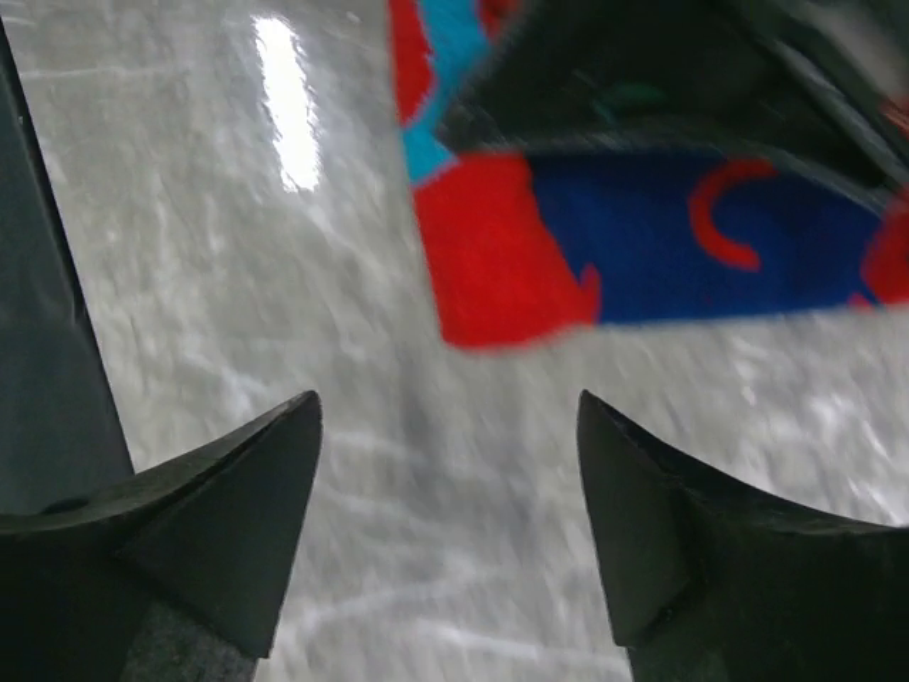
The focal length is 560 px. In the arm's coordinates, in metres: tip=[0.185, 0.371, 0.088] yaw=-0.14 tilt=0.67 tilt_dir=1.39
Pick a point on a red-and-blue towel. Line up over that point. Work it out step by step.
Red-and-blue towel: at (547, 245)
Going straight down, the gripper lands at: (448, 347)
Offset right in the image ≈ 0.036 m
Offset up in the image ≈ 0.040 m
Image right, in the arm's axes = (cos(yaw), sin(yaw)) = (cos(-0.14), sin(-0.14)) = (0.990, -0.140)
Image up, in the arm's axes = (-sin(yaw), cos(yaw)) = (0.140, 0.990)
Move = offset right × image right + offset up × image up = 0.036 × (0.990, -0.140) + 0.040 × (0.140, 0.990) = (0.041, 0.035) m
Target = tip + move = (0.185, 0.371) + (0.041, 0.035) = (0.226, 0.406) m
Length of the move = √(0.041² + 0.035²) = 0.054 m
Lined up before moving (within 0.02 m)? 0.054 ≥ 0.02, so no
